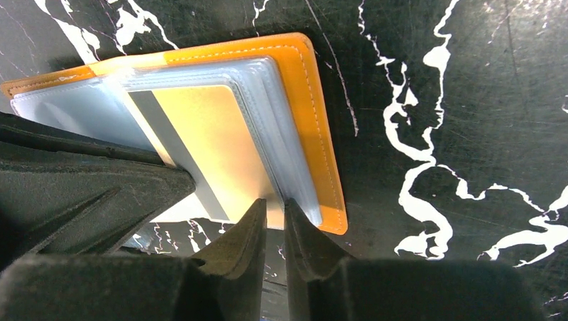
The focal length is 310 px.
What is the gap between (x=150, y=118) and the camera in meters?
0.129

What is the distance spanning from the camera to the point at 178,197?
0.151m

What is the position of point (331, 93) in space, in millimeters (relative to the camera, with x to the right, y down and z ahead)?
(17, -24, 113)

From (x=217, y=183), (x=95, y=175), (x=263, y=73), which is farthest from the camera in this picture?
(x=217, y=183)

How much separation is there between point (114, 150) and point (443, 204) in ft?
0.476

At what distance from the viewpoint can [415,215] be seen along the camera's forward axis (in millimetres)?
140

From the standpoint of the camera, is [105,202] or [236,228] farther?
[105,202]

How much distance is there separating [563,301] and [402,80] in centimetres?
14.1

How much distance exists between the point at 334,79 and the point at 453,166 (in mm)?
56

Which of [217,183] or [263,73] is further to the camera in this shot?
[217,183]

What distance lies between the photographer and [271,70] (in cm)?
10.2

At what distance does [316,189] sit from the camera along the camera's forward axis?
14.4 centimetres

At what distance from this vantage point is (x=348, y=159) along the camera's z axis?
131 millimetres

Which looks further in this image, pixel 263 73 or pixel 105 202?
pixel 105 202

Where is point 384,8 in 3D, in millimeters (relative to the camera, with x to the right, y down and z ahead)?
(29, -44, 89)

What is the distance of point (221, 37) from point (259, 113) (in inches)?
1.21

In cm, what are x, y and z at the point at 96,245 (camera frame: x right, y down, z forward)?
(-8.4, 3.8, 13.5)

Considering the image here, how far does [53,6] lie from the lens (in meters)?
0.125

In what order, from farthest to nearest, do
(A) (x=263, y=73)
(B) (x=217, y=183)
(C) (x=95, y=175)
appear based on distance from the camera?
(B) (x=217, y=183), (C) (x=95, y=175), (A) (x=263, y=73)

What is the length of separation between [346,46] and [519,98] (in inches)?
2.15

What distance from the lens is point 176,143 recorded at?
136 mm

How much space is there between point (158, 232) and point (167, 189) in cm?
11.1

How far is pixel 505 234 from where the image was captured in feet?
0.432
